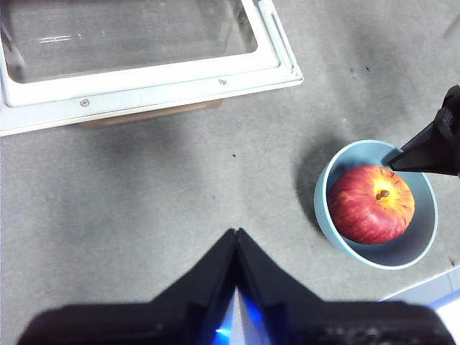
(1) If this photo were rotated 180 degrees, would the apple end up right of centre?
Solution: No
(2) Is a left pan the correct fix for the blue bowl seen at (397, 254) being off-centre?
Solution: No
